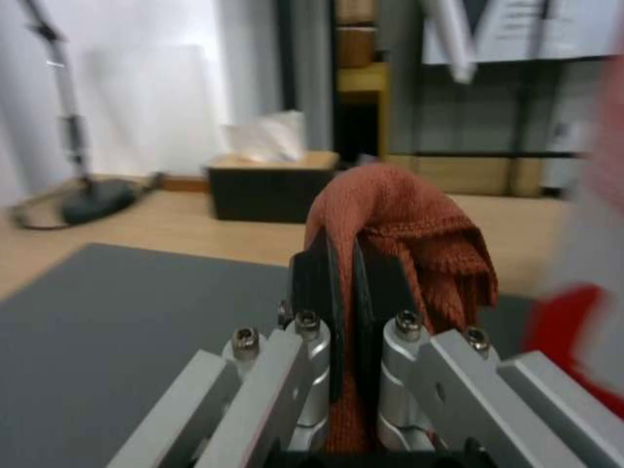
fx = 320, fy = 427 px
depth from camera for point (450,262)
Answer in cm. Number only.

14.0

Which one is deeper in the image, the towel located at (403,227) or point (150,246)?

point (150,246)

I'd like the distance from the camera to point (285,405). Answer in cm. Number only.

7.0

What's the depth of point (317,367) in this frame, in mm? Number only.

84

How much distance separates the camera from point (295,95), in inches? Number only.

32.7

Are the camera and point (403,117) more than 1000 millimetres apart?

Yes.

